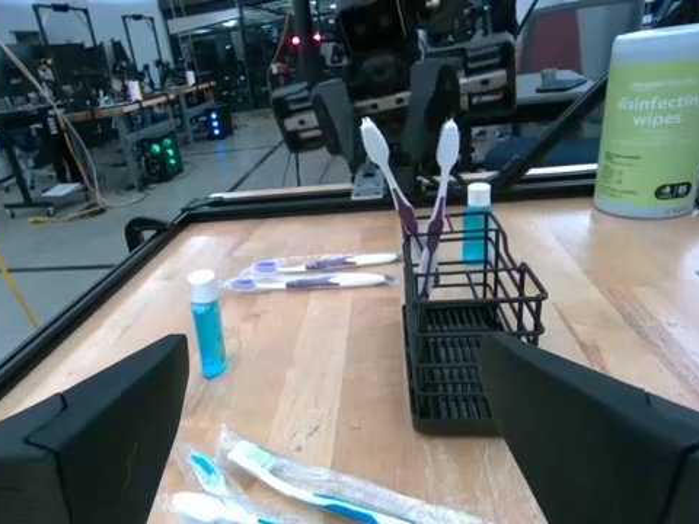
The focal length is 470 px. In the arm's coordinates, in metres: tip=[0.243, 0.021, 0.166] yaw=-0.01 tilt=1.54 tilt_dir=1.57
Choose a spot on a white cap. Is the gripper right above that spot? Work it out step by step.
White cap: pixel (201, 278)
Spot straight below the gripper: below the image
Offset right in the image ≈ -0.095 m
Offset up in the image ≈ 0.259 m
Image right, in the arm's axes = (cos(yaw), sin(yaw)) = (cos(-0.01), sin(-0.01)) = (1.000, -0.010)
Image up, in the arm's axes = (-sin(yaw), cos(yaw)) = (0.010, 1.000)
Move = offset right × image right + offset up × image up = -0.095 × (1.000, -0.010) + 0.259 × (0.010, 1.000) = (-0.092, 0.260) m
New position = tip + move = (0.243, 0.021) + (-0.092, 0.260) = (0.151, 0.281) m
Distance to move = √((-0.092)² + 0.260²) = 0.276 m
Lined up (within 0.02 m)? 0.276 ≥ 0.02, so no
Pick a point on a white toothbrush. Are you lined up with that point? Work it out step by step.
White toothbrush: pixel (188, 499)
Spot straight below the gripper: below the image
Offset right in the image ≈ -0.094 m
Offset up in the image ≈ 0.114 m
Image right, in the arm's axes = (cos(yaw), sin(yaw)) = (cos(-0.01), sin(-0.01)) = (1.000, -0.010)
Image up, in the arm's axes = (-sin(yaw), cos(yaw)) = (0.010, 1.000)
Move = offset right × image right + offset up × image up = -0.094 × (1.000, -0.010) + 0.114 × (0.010, 1.000) = (-0.093, 0.115) m
New position = tip + move = (0.243, 0.021) + (-0.093, 0.115) = (0.150, 0.136) m
Distance to move = √((-0.093)² + 0.115²) = 0.148 m
Lined up (within 0.02 m)? 0.148 ≥ 0.02, so no
